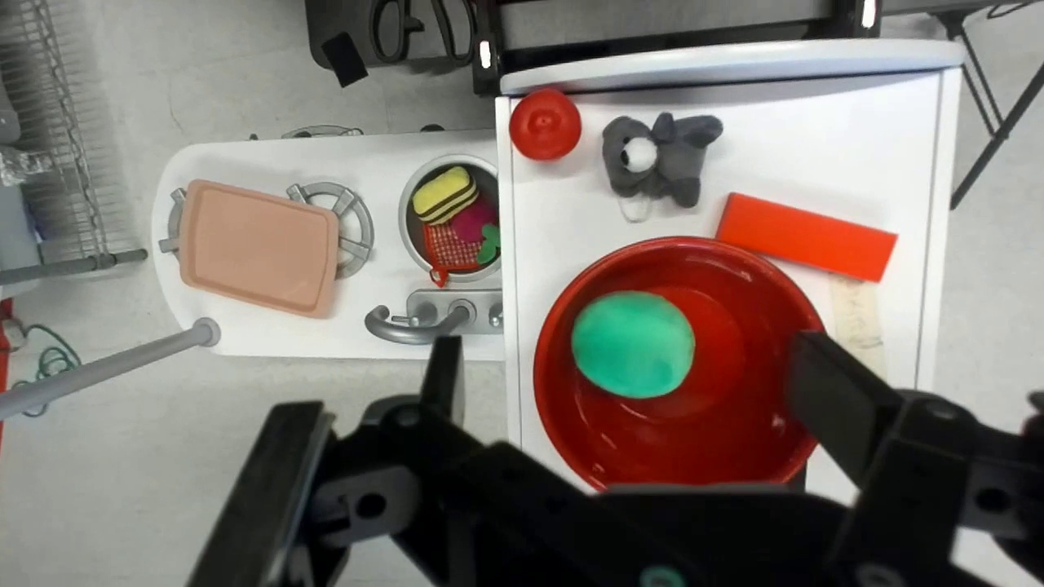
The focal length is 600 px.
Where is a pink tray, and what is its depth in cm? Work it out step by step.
Position in the image: (259, 247)
Endpoints: (180, 228), (336, 268)
Apparent size = sqrt((336 - 180)**2 + (268 - 228)**2) = 161 px
Real size ~ 22.7 cm
Distance = focal length * real size / apparent size = 600 * 22.7 / 161 = 84.6 cm
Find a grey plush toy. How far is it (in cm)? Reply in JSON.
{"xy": [661, 157], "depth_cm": 33.5}
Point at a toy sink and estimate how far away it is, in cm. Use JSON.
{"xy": [408, 211], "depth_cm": 78.4}
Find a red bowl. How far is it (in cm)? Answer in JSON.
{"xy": [735, 439], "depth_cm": 35.2}
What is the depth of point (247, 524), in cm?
8.7
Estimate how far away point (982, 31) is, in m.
1.005
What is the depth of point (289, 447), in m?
0.103
